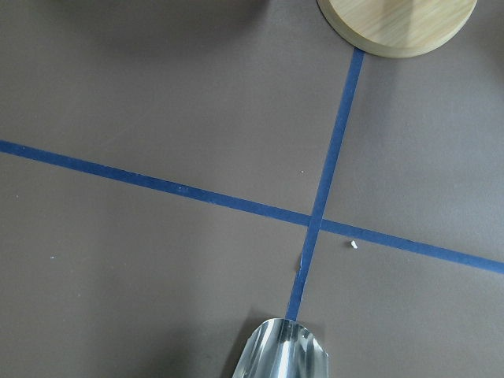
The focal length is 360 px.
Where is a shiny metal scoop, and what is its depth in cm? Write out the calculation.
Position in the image: (282, 350)
Edges: (244, 348), (321, 348)
Apparent size = 321 - 244 = 77 px
Physical size: about 6.8 cm
Distance from the camera = focal length * physical size / apparent size = 360 * 6.8 / 77 = 31.8 cm
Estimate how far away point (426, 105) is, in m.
0.324
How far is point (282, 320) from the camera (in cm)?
31.5
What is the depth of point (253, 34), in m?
0.317
